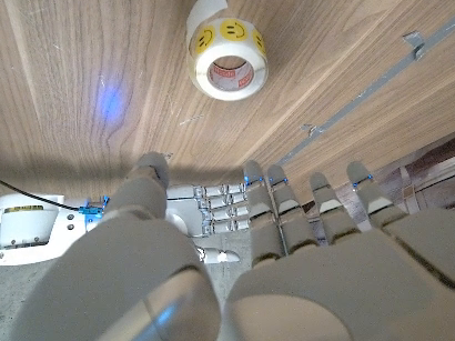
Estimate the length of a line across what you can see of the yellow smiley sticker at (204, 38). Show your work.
Physical size ~ 2.3 cm
Endpoints: (195, 50), (213, 28)
Size in pixels = sqrt((213 - 195)**2 + (50 - 28)**2) = 28 px
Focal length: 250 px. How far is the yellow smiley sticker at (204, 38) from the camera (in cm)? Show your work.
Distance = focal length * physical size / size in pixels = 250 * 2.3 / 28 = 20.5 cm
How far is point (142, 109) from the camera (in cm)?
30.2
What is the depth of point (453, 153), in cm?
46.2
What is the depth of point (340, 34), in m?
0.244
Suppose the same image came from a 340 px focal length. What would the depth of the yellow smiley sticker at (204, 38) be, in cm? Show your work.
Distance = focal length * physical size / size in pixels = 340 * 2.3 / 28 = 27.9 cm
